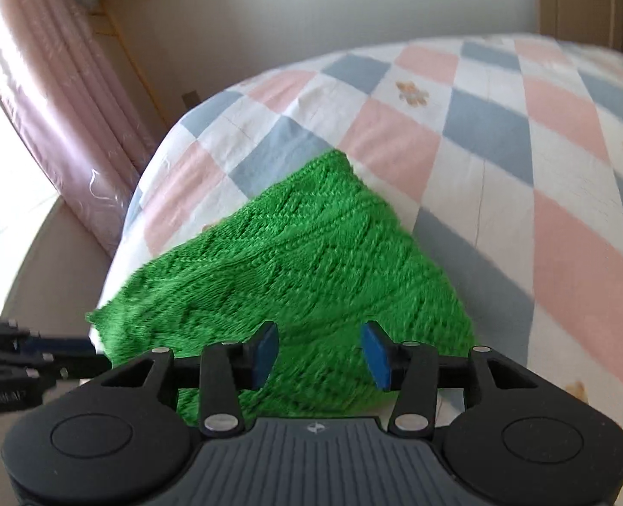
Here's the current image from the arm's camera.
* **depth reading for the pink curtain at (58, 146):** 0.711 meters.
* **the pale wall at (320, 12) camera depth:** 1.124 meters.
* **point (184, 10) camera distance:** 1.026 meters.
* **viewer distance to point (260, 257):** 0.234 meters.
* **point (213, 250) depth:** 0.255 meters.
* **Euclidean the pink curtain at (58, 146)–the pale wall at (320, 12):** 1.171 meters.
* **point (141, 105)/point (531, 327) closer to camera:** Point (531, 327).
